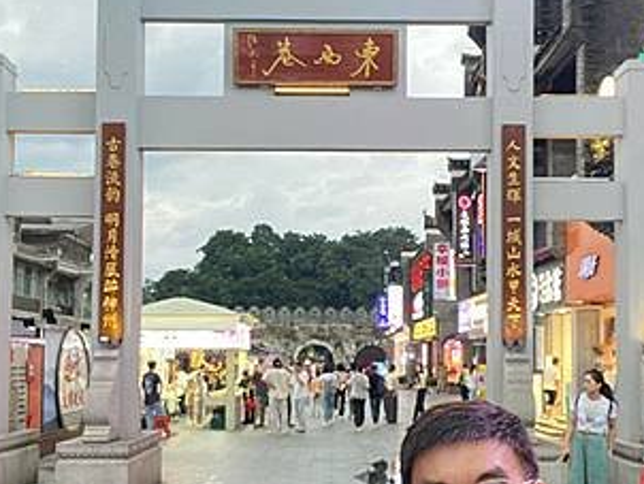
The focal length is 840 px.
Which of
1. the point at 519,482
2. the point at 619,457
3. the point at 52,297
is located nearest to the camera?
the point at 519,482

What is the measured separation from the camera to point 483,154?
37.3 feet

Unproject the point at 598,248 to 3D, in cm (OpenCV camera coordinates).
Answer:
(555, 14, 1687)

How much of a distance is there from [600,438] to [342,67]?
5.67 m

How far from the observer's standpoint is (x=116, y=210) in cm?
1109

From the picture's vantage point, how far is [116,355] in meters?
10.8

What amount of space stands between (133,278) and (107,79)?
259cm

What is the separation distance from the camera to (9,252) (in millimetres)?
11449

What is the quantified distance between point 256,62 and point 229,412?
41.1 ft

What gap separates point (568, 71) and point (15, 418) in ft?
47.5

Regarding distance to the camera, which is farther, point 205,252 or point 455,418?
point 205,252

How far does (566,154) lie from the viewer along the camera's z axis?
828 inches

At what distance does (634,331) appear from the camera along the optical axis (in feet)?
35.5

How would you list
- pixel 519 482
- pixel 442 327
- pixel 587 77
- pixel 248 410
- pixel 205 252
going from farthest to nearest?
pixel 205 252 > pixel 442 327 > pixel 248 410 > pixel 587 77 > pixel 519 482

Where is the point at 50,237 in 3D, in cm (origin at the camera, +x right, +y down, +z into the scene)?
(-1478, -17, 4645)

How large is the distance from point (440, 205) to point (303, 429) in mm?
21281

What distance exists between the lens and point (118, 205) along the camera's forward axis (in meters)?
11.1

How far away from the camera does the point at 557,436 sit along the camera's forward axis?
17457 millimetres

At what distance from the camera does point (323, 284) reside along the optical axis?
71.0 metres

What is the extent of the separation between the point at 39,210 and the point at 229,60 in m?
3.20

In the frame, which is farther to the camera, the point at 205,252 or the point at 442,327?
the point at 205,252

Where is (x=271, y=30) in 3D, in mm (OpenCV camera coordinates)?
(-646, -2719, 11253)

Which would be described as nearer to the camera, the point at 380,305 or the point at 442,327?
the point at 442,327
